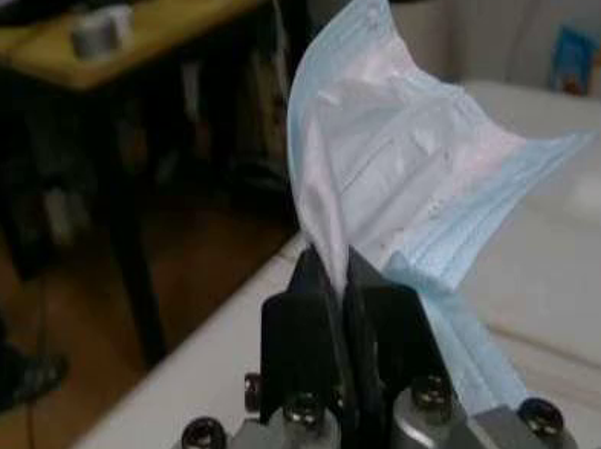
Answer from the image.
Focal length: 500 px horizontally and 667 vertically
How far into the scene is the point at (586, 364), counting from the camera, in m? Just the number. -> 0.33
How far into the scene is the point at (566, 14), counting from the camera, in m? Just the number. -> 1.92
How far into the scene is the point at (517, 237), counting from the camera, in m? Just the number. -> 0.43
How far into the scene is the point at (98, 399), counting from the camera, in m? Just the number. -> 1.35
How far into the scene is the point at (191, 205), counting from the camera, in m? Just the number. -> 2.09
